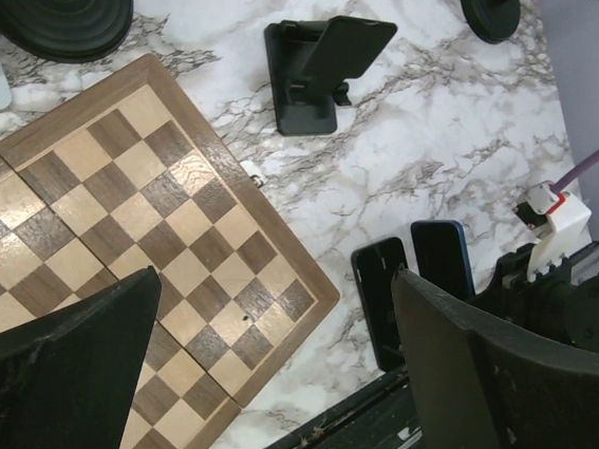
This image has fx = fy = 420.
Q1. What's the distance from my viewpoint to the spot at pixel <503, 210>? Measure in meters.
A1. Somewhere near 0.591 m.

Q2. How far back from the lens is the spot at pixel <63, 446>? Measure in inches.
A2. The depth is 3.4 in.

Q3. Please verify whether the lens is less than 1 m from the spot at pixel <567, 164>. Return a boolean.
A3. true

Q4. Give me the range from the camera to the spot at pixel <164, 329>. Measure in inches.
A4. About 13.3 in.

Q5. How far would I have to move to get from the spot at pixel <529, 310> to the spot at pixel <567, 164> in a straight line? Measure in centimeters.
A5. roughly 43.6 cm

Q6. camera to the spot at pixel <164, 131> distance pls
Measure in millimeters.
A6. I'd estimate 347 mm.

